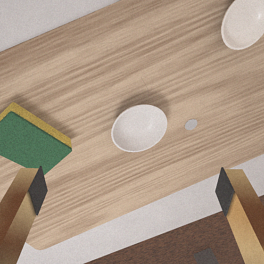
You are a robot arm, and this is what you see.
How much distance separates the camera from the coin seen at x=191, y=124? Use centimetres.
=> approx. 46.7cm
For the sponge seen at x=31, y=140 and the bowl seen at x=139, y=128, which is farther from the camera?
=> the bowl
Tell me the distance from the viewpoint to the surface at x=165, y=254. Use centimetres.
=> approx. 263.6cm
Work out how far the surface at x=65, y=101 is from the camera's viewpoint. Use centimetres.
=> approx. 37.0cm
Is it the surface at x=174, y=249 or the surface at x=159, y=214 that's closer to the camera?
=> the surface at x=159, y=214
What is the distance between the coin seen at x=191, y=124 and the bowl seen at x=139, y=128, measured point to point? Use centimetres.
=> approx. 10.5cm
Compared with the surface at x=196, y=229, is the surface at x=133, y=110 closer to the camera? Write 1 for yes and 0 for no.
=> 1
